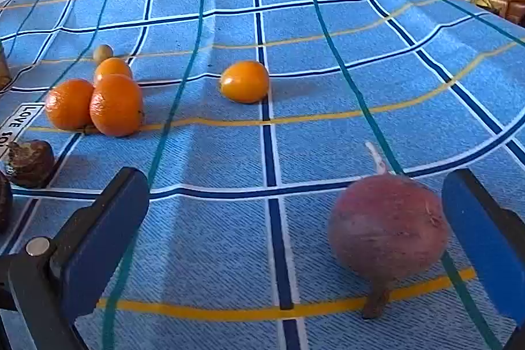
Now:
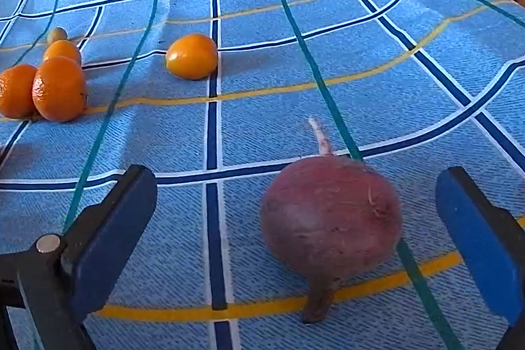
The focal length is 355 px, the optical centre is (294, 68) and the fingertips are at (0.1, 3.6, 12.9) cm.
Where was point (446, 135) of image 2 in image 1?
[481, 160]
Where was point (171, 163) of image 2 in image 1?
[232, 179]
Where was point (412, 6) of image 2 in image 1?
[448, 41]
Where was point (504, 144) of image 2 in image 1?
out of view
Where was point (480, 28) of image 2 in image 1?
[511, 64]
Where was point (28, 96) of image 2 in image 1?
[85, 111]
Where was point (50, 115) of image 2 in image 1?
[107, 130]
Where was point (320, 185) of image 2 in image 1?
[386, 197]
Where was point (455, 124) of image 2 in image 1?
[488, 150]
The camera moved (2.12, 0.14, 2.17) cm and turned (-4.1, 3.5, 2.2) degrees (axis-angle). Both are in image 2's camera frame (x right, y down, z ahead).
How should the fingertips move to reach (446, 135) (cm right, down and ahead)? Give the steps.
Match in image 1: (481, 160)
Lens distortion: too large to triangulate
Estimated depth ≈ 18.8 cm
Right of the camera ≈ 8.7 cm
Down from the camera ≈ 3.8 cm
Offset = (right, down, depth) - fingertips = (8.7, 3.8, 18.8) - (0.1, 3.6, 12.9) = (8.6, 0.2, 5.9) cm
Would the fingertips close on that exact spot? no
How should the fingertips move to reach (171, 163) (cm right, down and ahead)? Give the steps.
Match in image 1: (232, 179)
Lens distortion: too large to triangulate
Estimated depth ≈ 18.6 cm
Right of the camera ≈ -6.9 cm
Down from the camera ≈ 5.3 cm
Offset = (right, down, depth) - fingertips = (-6.9, 5.3, 18.6) - (0.1, 3.6, 12.9) = (-7.0, 1.7, 5.7) cm
Would the fingertips close on that exact spot? no
